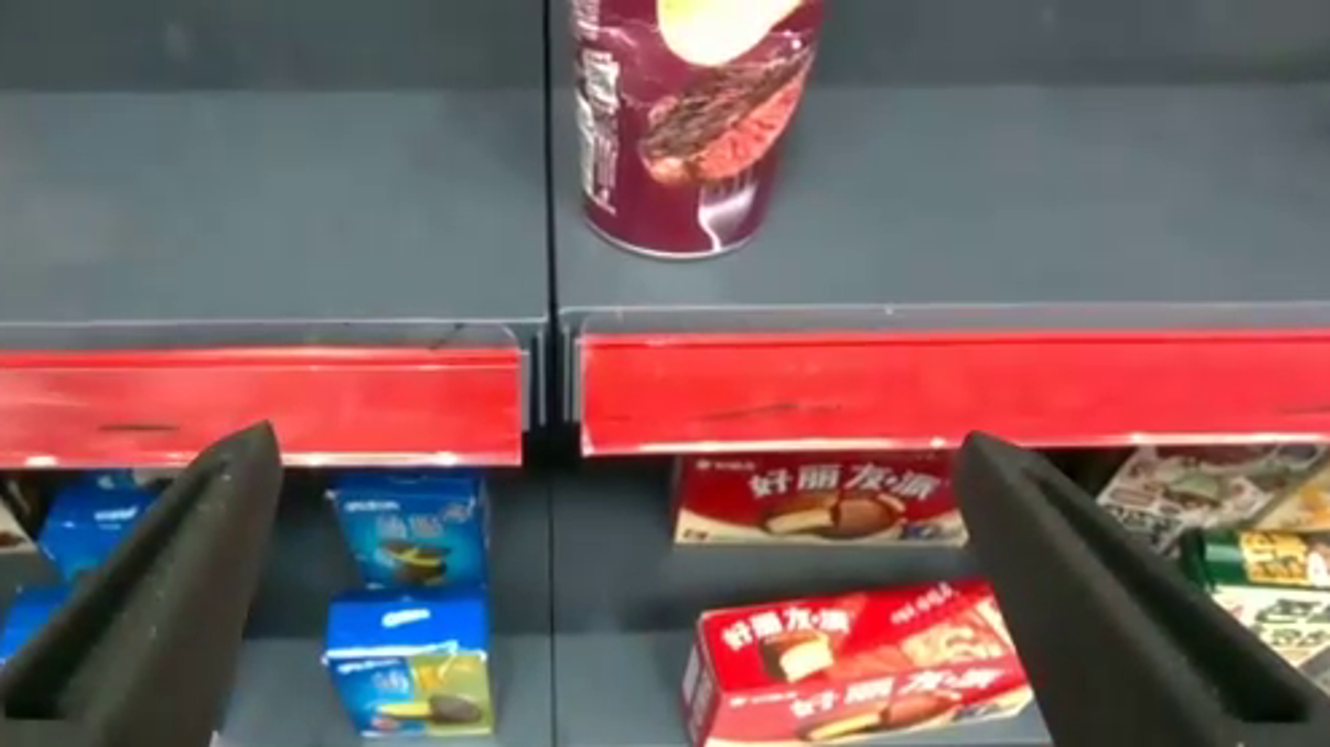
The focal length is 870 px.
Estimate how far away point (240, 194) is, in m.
0.350
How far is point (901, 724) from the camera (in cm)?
60.9
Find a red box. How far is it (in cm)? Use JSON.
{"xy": [818, 673], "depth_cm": 55.2}
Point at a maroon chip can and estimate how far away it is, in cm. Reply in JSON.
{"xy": [691, 65], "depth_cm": 29.0}
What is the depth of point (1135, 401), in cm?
31.9
